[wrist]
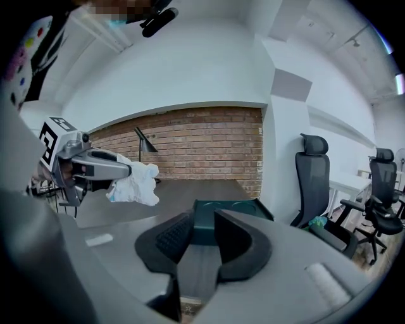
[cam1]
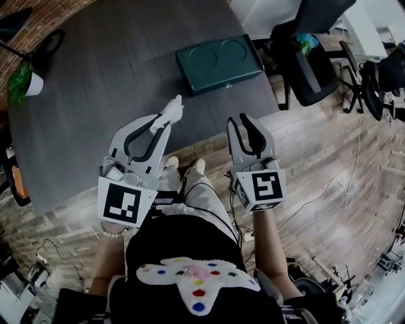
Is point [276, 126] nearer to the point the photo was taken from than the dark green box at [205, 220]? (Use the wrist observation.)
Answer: no
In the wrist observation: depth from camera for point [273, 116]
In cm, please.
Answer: about 59.9 centimetres
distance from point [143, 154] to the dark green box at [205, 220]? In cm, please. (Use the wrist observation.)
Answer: about 98.7 centimetres
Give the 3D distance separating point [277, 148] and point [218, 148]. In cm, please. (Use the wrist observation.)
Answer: about 48.8 centimetres
